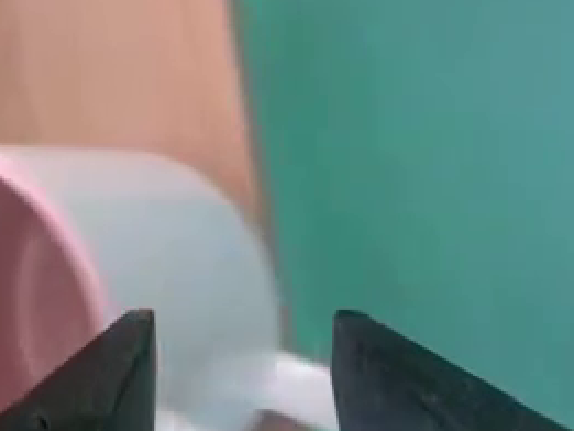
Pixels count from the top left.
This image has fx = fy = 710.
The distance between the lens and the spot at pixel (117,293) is 5.0 inches.
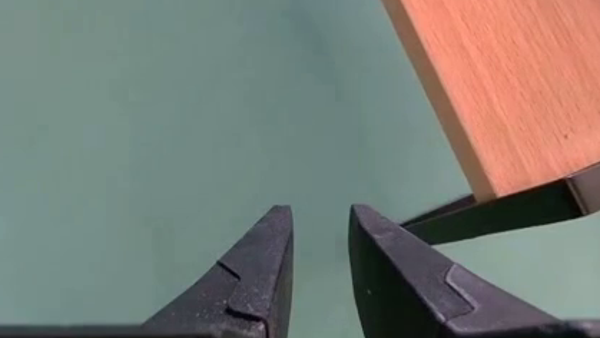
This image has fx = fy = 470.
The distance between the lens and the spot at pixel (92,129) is 11.1 inches.
